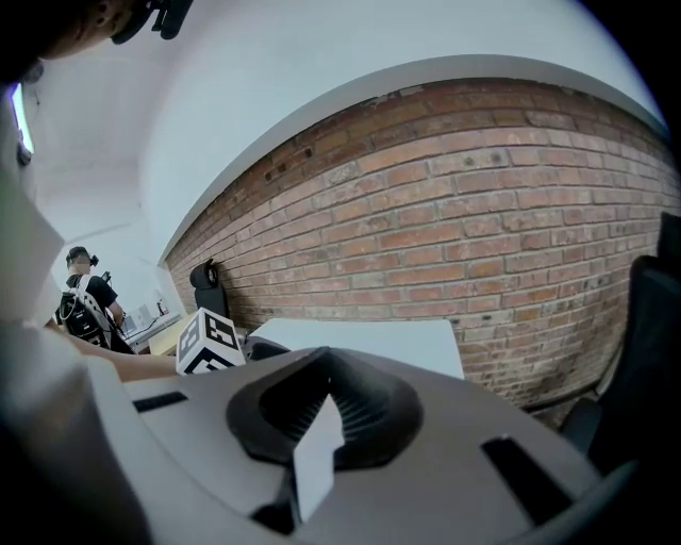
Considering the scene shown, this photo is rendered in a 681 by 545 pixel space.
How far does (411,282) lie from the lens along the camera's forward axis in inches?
18.09

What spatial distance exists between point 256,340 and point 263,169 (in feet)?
1.945

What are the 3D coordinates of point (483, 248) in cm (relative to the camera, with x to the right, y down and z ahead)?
(38.9, -6.1, 34.8)

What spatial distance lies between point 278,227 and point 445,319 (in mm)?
668

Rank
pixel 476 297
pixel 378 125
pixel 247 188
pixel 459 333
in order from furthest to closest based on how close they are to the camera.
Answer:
pixel 247 188
pixel 459 333
pixel 476 297
pixel 378 125

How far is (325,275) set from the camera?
22.44 inches

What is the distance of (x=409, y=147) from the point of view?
343 millimetres

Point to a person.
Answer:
(85, 298)

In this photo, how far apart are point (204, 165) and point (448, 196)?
0.855 meters

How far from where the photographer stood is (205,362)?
0.135m

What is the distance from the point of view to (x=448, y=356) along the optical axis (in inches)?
12.49

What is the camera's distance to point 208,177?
0.469 meters

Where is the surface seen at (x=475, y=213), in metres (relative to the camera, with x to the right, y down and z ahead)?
(0.351, -0.150, 0.332)

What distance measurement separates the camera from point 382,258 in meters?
0.472

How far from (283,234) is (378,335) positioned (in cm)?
49.1

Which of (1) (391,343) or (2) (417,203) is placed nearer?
(2) (417,203)

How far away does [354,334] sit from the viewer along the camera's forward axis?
515 millimetres
